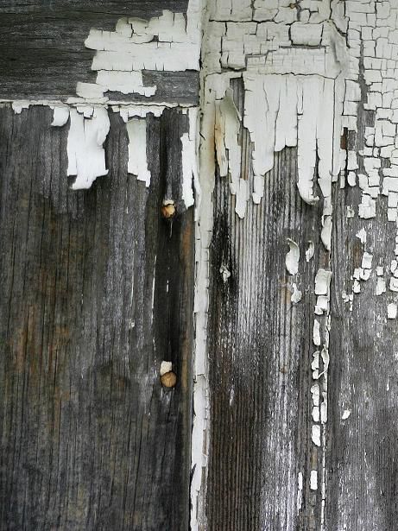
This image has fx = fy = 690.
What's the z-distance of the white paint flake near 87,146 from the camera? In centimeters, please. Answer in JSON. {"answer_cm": 45.4}
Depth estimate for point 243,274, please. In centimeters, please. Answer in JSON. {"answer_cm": 48.6}
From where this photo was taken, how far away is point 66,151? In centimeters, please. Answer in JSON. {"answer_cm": 45.3}
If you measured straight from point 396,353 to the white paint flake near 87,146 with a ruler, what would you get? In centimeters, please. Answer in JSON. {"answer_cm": 25.8}
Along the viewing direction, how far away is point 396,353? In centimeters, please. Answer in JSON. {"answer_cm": 48.9}
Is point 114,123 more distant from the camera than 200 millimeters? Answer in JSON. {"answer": true}
